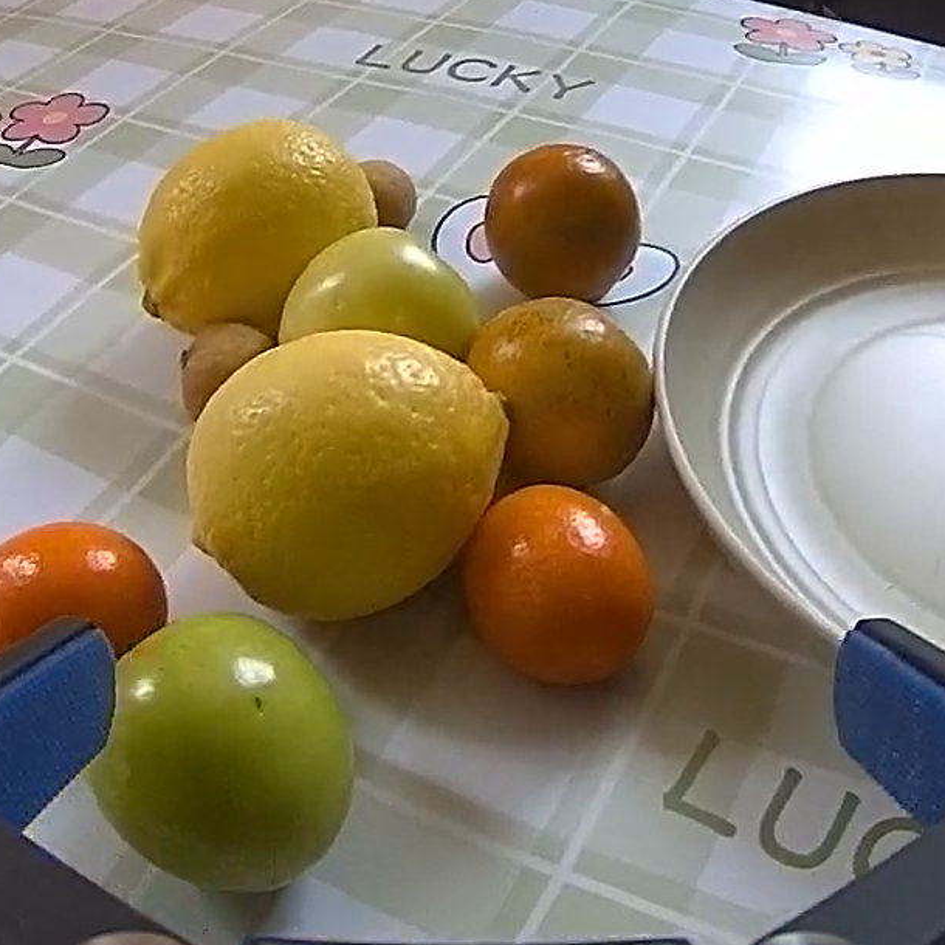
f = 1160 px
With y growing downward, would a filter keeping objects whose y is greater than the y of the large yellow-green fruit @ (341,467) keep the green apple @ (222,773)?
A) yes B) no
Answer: A
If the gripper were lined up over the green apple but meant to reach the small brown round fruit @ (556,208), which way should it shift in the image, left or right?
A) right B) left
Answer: A
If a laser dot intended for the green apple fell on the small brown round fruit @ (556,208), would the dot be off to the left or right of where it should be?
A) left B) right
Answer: B
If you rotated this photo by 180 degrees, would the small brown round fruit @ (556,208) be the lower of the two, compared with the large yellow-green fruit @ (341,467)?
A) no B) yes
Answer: B
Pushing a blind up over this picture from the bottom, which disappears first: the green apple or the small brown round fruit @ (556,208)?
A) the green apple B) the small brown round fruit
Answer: A
